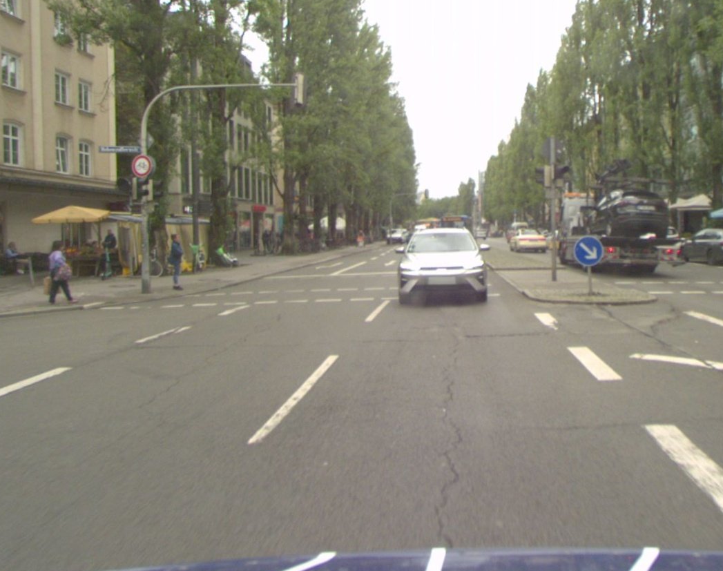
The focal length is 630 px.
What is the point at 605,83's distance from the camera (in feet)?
173

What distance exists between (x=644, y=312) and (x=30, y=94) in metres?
26.8

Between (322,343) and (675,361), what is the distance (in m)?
4.88

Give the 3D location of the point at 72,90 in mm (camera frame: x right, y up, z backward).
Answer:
(-13242, 9258, -30969)

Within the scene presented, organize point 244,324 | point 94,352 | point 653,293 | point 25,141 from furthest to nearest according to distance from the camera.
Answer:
point 25,141, point 653,293, point 244,324, point 94,352

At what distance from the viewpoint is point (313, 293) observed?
1729cm

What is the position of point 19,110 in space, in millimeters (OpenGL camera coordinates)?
(-13618, 7266, -27274)

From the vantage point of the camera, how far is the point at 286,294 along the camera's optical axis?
1726 cm

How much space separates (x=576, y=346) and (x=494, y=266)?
1450cm

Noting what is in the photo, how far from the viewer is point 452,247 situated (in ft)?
48.3

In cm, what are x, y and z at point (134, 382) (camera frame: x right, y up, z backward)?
(-249, -107, -769)

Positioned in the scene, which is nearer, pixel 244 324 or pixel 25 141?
pixel 244 324

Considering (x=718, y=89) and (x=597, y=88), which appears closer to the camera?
(x=718, y=89)

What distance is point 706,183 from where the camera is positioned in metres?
33.6

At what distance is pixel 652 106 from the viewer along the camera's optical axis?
39.8 m

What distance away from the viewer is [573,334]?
8941 mm

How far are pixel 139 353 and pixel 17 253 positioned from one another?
66.1ft

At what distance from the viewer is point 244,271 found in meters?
27.5

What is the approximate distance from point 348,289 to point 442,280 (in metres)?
5.62

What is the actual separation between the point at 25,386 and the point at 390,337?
183 inches

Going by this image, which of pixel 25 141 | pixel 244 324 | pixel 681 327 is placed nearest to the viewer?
pixel 681 327

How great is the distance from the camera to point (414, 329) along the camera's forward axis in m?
10.2

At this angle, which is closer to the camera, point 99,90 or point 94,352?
point 94,352
